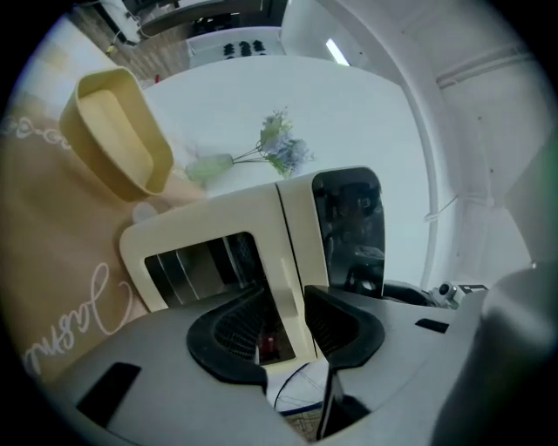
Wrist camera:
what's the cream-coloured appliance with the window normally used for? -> heating or cooking food
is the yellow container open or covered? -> it's open at the top, with no lid on it.
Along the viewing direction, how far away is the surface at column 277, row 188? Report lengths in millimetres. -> 96 mm.
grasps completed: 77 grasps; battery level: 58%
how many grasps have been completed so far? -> 77 grasps have been completed.
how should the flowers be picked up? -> grip them gently by the stems so the blooms don't get crushed.
